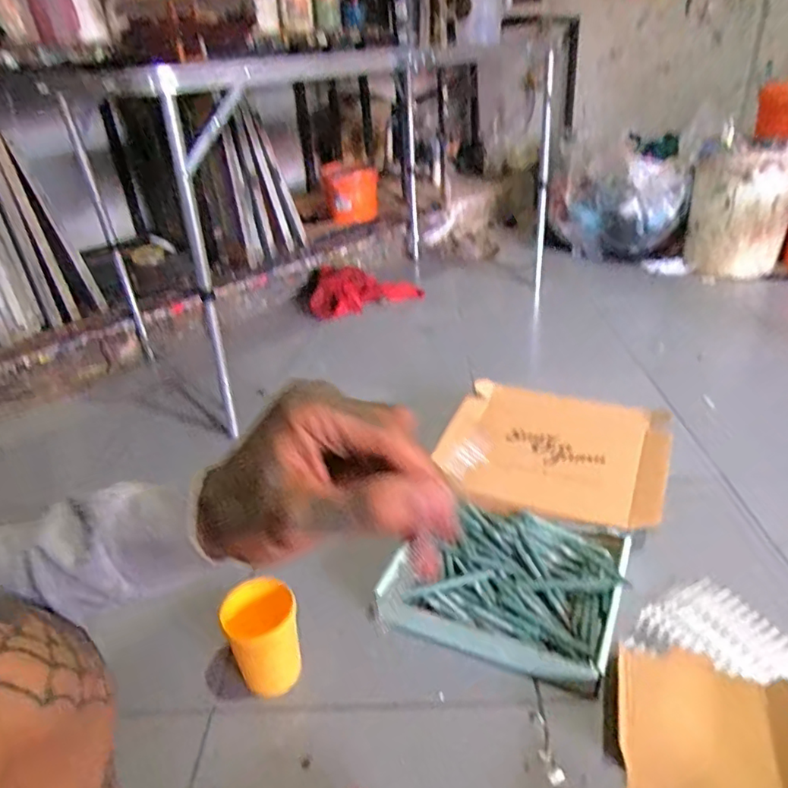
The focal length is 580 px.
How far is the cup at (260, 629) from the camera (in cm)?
73.1
